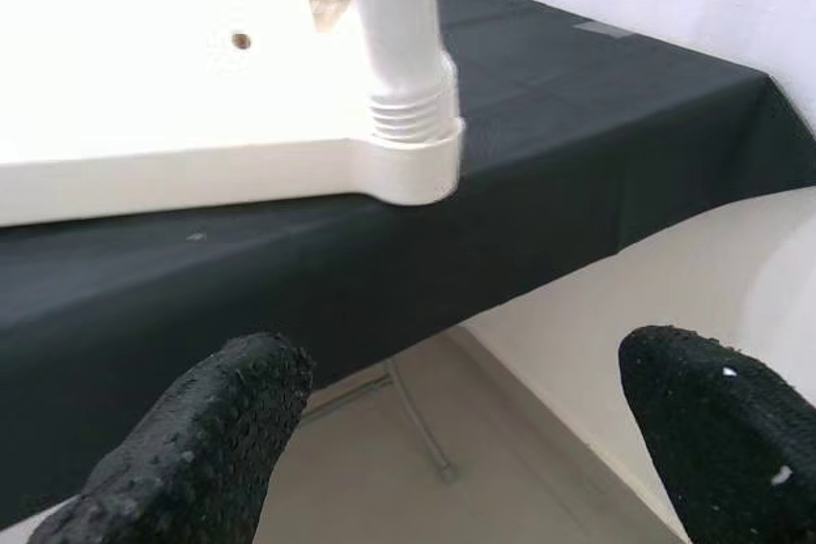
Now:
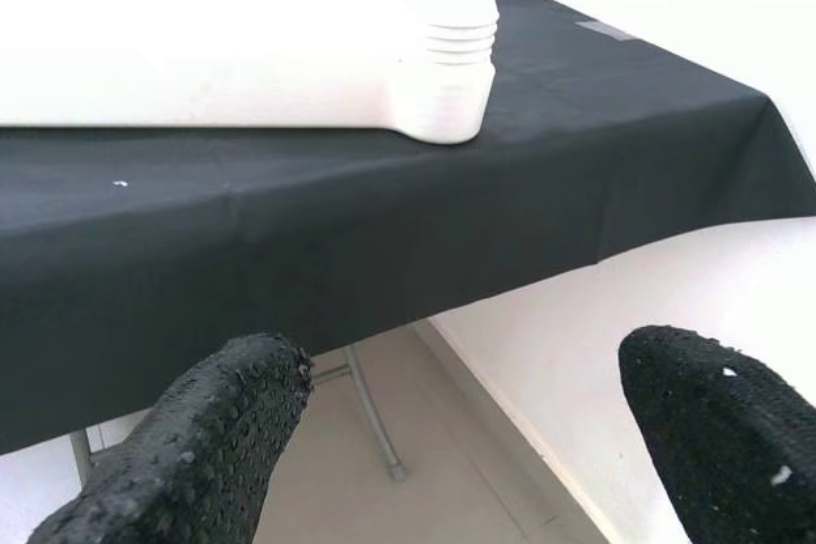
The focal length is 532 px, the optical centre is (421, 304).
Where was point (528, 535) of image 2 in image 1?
[584, 524]
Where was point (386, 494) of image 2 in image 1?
[439, 498]
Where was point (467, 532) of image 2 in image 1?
[523, 527]
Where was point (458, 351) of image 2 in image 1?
[493, 350]
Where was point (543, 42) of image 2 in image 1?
[538, 52]
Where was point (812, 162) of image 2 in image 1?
out of view
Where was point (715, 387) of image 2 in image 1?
on the gripper
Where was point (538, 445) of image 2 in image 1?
[583, 435]
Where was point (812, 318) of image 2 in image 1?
out of view
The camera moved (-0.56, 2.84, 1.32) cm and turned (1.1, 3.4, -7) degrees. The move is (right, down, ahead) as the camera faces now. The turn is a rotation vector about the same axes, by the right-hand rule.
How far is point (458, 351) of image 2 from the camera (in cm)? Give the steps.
Match in image 1: (493, 350)
Lens distortion: small
With the camera's turn undone = (493, 350) rotated by (-1.1, -3.4, 7) degrees = (455, 366)
Disparity in y = 366 - 351 = 15 px
Pixels from centre = 366 - 304 = 62 px
Depth = (focal length × move down - pixels from centre × move ahead) / disparity = (532 × 2.84 - 62 × 1.32) / 15 = (1510.88 - 81.84) / 15 = 1429.04 / 15 = 95.3 cm
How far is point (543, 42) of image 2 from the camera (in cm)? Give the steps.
Match in image 1: (538, 52)
Lens distortion: small
With the camera's turn undone = (538, 52) rotated by (-1.1, -3.4, 7) degrees = (533, 81)
Disparity in y = 81 - 42 = 39 px
Pixels from centre = 81 - 304 = -223 px
Depth = (focal length × move down - pixels from centre × move ahead) / disparity = (532 × 2.84 - (-223) × 1.32) / 39 = (1510.88 - (-294.36)) / 39 = 1805.24 / 39 = 46.3 cm
